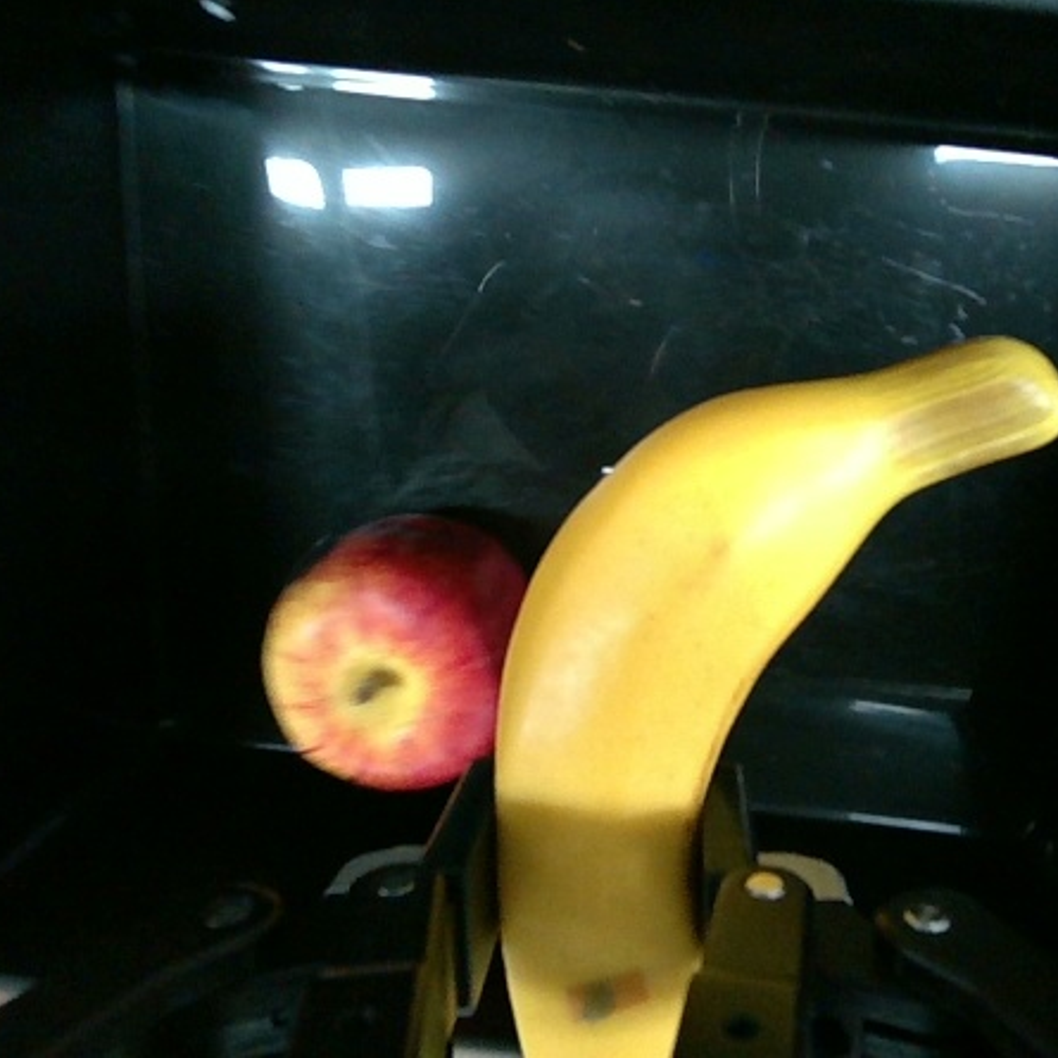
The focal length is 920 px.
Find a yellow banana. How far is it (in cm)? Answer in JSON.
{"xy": [704, 607], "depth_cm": 13.0}
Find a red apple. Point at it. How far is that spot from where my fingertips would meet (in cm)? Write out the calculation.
Where the fingertips would meet: at (603, 845), depth ≈ 16.4 cm
Red apple: at (388, 647), depth ≈ 23.2 cm
Forward = object depth - fingertip depth = 23.2 - 16.4 = 6.8 cm
Right of the fingertips ≈ -5.8 cm
Down from the fingertips ≈ -2.4 cm
Distance = √(forward² + right² + down²) = √(6.8² + (-5.8)² + (-2.4)²) = 9.3 cm
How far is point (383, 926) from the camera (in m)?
0.11
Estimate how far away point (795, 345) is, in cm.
26.7
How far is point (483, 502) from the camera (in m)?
0.29
